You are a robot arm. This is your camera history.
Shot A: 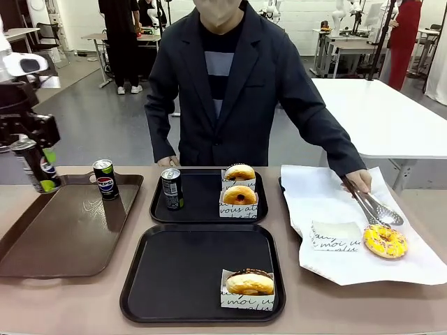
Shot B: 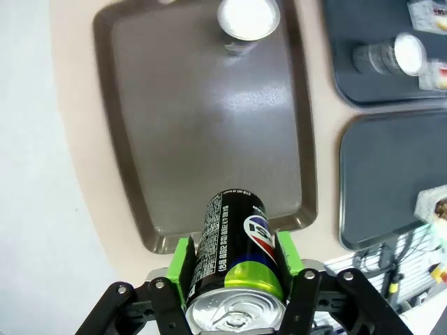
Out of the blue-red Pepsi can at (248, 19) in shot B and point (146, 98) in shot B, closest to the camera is the blue-red Pepsi can at (248, 19) in shot B.
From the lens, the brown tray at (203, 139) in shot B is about 364mm away.
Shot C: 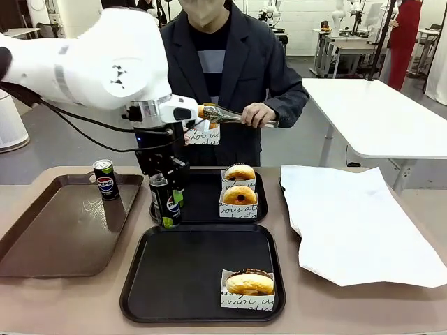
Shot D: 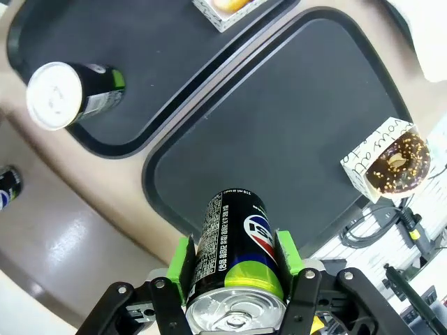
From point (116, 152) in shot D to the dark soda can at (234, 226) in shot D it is 211mm.
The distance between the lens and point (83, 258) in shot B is 431mm.
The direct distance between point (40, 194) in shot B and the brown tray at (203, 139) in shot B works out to 323mm.
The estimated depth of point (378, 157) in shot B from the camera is 391mm.
